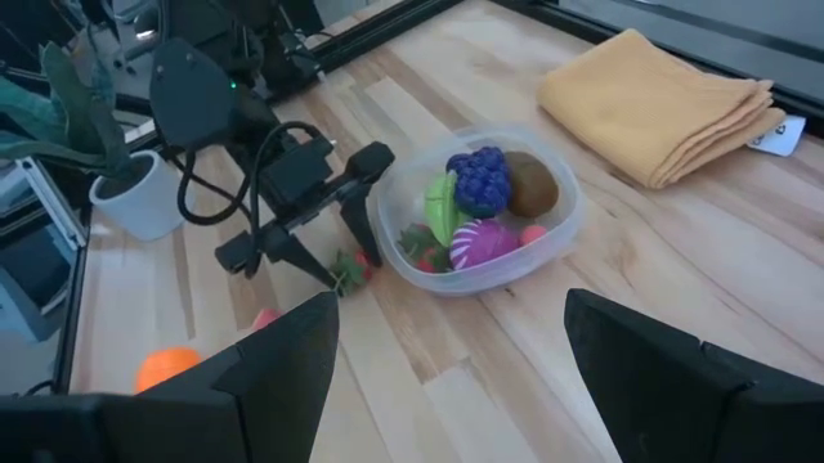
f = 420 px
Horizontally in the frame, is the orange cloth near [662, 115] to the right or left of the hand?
right
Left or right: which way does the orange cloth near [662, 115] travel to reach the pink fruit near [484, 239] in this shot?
left
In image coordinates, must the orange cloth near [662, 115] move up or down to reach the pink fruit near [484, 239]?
down
